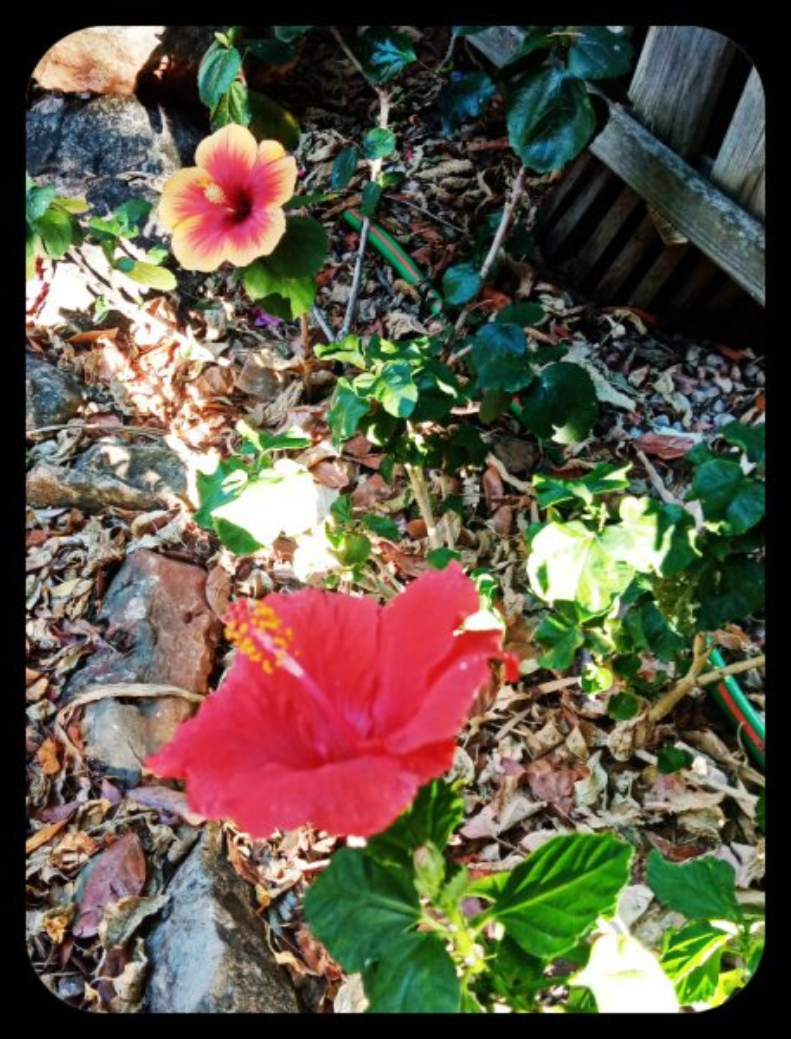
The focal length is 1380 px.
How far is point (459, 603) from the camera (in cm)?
94.6
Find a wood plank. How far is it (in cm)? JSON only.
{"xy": [686, 200], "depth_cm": 164.5}
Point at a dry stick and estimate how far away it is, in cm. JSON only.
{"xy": [495, 245], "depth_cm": 151.9}
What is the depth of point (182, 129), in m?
2.009
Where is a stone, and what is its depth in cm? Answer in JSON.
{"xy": [127, 61], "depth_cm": 194.8}
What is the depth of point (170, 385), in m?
1.766
